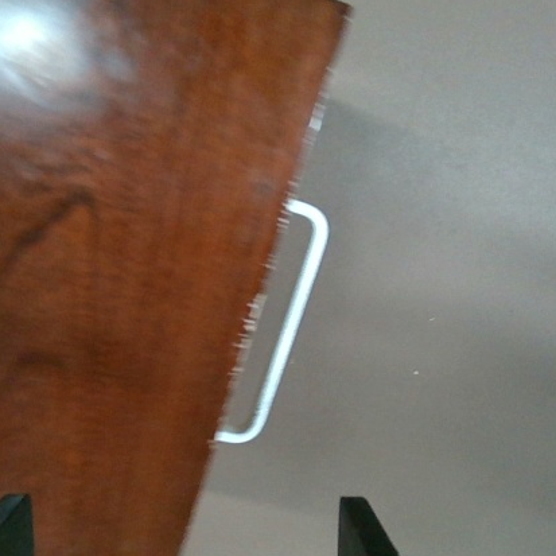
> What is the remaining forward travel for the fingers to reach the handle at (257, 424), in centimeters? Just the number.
36
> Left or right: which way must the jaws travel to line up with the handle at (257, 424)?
right
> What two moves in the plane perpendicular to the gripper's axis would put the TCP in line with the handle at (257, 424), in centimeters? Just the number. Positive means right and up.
5, -7
